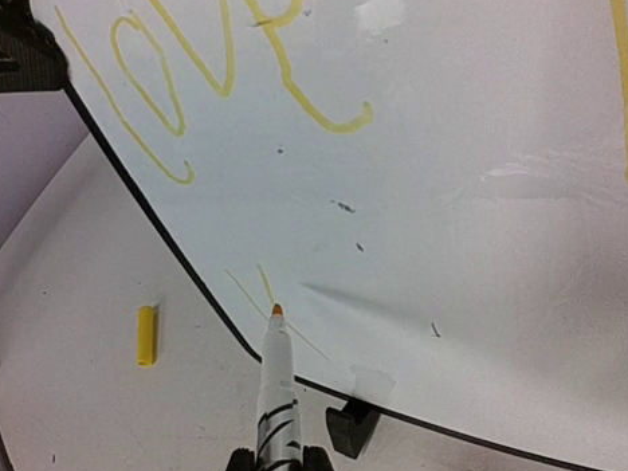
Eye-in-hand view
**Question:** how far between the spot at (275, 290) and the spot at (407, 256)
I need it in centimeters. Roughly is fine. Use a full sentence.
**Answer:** The distance from the spot at (275, 290) to the spot at (407, 256) is 6 centimeters.

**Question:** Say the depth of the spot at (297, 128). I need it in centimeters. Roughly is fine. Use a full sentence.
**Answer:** The camera sees the spot at (297, 128) at a depth of 10 centimeters.

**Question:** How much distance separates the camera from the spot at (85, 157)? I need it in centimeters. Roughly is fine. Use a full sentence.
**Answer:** Looking through the camera, the spot at (85, 157) is about 50 centimeters away.

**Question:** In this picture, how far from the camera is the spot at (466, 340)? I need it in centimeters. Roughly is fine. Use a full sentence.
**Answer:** The depth of the spot at (466, 340) is 13 centimeters.

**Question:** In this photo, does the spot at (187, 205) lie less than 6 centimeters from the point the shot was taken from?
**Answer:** No

